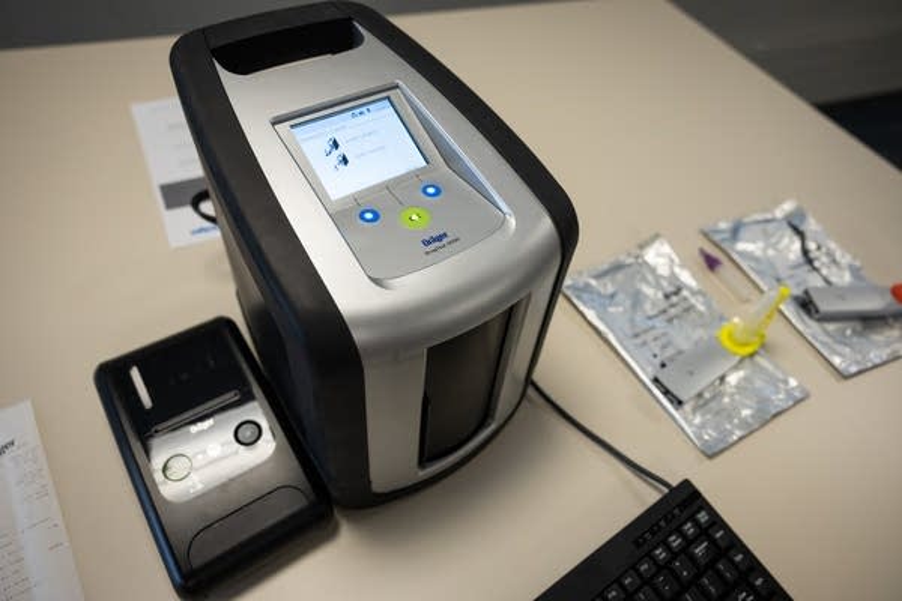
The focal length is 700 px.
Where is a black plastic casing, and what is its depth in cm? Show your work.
Position in the image: (230, 504)
Edges: (158, 341), (254, 564)
Apparent size = √((254 − 158)² + (564 − 341)²) = 243 px
Physical size ≈ 14.3 cm
Depth = focal length × physical size / apparent size = 700 × 14.3 / 243 = 41.2 cm
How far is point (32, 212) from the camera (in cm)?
54.1
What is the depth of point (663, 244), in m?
0.59
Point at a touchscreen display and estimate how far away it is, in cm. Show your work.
Position in the image: (358, 147)
Edges: (301, 149), (415, 143)
Apparent size = √((415 − 301)² + (149 − 143)²) = 114 px
Physical size ≈ 6.3 cm
Depth = focal length × physical size / apparent size = 700 × 6.3 / 114 = 38.7 cm
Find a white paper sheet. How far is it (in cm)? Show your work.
Position in the image: (173, 169)
Edges: (155, 101), (191, 242)
Apparent size = √((191 − 155)² + (242 − 101)²) = 146 px
Physical size ≈ 12.4 cm
Depth = focal length × physical size / apparent size = 700 × 12.4 / 146 = 59.5 cm
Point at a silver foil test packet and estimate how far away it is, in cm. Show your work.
Position in the image: (669, 332)
Edges: (597, 266), (759, 425)
Apparent size = √((759 − 597)² + (425 − 266)²) = 227 px
Physical size ≈ 17.6 cm
Depth = focal length × physical size / apparent size = 700 × 17.6 / 227 = 54.3 cm
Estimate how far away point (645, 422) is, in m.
0.49
